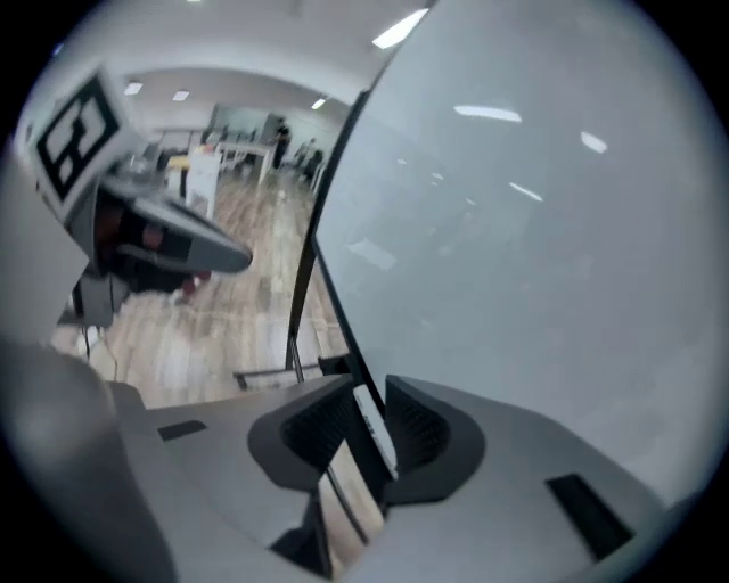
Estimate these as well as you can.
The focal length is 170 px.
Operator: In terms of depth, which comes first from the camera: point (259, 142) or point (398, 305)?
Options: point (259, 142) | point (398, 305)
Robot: point (398, 305)
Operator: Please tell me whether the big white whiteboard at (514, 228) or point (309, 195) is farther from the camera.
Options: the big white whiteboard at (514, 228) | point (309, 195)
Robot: point (309, 195)
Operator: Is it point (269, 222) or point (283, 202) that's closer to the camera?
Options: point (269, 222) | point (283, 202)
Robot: point (269, 222)
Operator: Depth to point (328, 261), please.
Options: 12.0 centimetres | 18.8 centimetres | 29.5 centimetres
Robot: 29.5 centimetres
